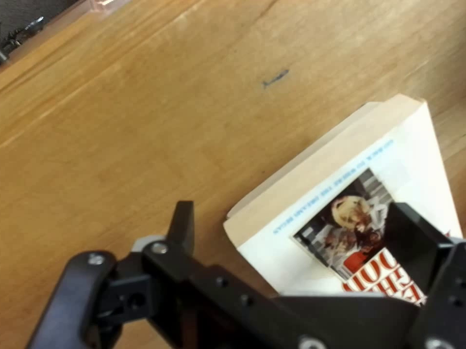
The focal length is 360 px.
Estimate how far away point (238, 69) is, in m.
0.169
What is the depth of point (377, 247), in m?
0.187
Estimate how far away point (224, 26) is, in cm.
15.7
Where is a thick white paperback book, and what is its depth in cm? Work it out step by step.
Pixel: (269, 259)
Opposite edges: (278, 292), (442, 163)
Apparent span = √((442 − 278)² + (292 − 163)²) = 209 px
Actual span ≈ 10.3 cm
Depth = focal length × actual span ÷ apparent span = 360 × 10.3 ÷ 209 = 17.7 cm
